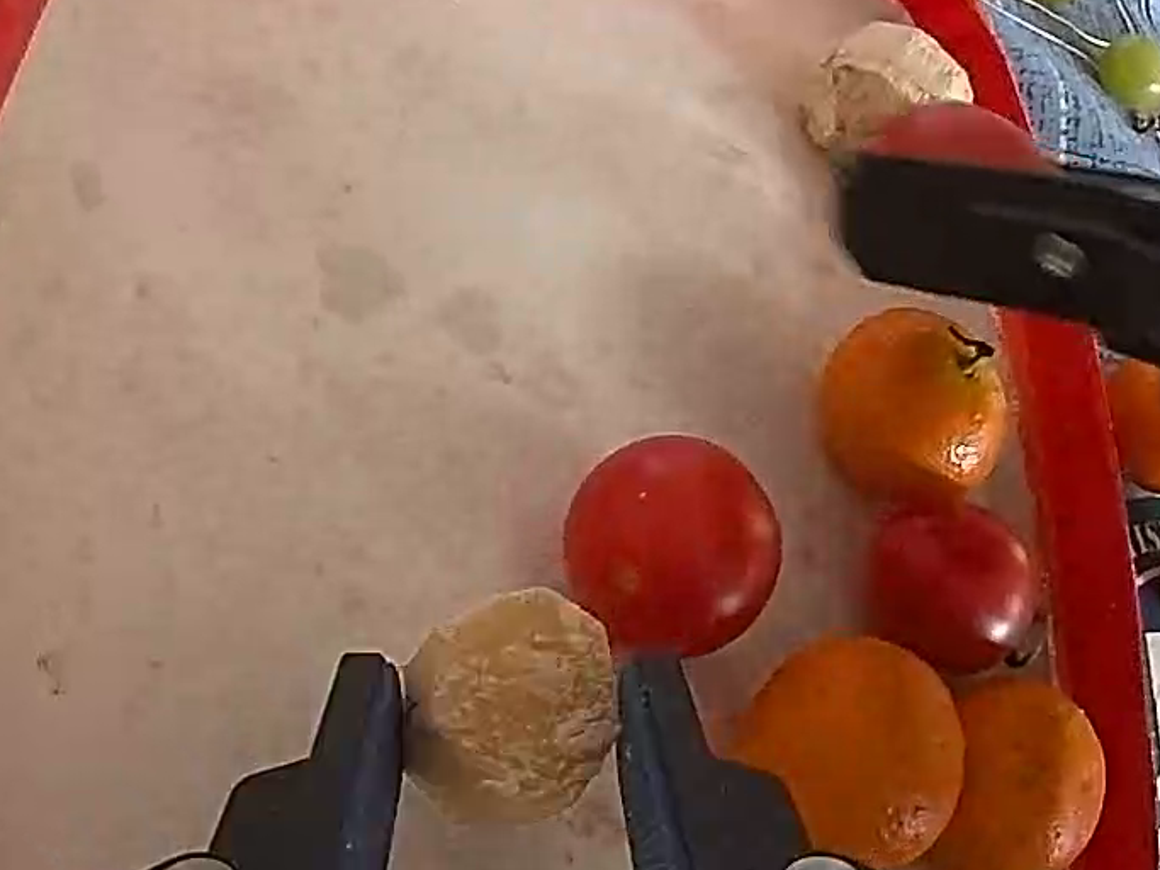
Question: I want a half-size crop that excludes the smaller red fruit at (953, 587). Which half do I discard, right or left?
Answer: right

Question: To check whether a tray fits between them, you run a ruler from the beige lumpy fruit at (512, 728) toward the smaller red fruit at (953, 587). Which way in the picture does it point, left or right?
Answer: right

